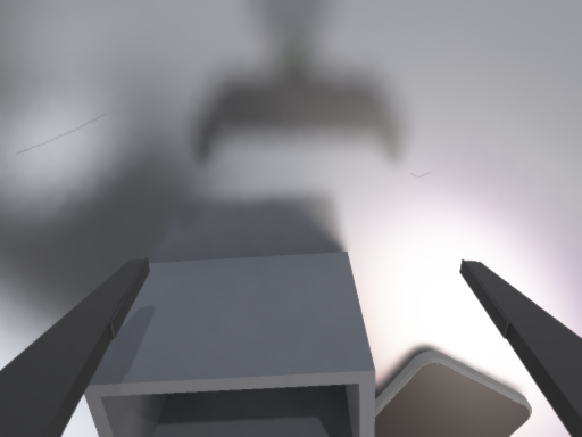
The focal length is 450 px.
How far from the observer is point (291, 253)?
0.204 meters

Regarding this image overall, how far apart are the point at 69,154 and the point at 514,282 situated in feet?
0.672

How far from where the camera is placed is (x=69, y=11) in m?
0.162

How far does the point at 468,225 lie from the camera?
0.198m

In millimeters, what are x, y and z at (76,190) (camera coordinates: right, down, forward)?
(-91, -12, 191)

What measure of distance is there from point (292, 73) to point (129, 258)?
110 mm

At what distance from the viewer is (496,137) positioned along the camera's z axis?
0.182 metres

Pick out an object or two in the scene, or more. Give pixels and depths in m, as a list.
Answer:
- bin [240, 348]: 0.149 m

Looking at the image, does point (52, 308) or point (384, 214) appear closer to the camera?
point (384, 214)

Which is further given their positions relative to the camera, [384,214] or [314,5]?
[384,214]

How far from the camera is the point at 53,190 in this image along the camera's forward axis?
7.53 inches

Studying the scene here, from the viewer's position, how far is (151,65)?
0.558 ft

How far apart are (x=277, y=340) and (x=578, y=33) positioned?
155mm

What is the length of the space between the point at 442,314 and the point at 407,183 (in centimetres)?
7.2

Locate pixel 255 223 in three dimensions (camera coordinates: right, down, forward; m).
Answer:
(-0.016, 0.002, 0.198)

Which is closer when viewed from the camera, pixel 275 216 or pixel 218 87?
pixel 218 87

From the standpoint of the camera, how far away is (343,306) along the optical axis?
0.546ft

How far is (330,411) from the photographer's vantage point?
19.0 centimetres
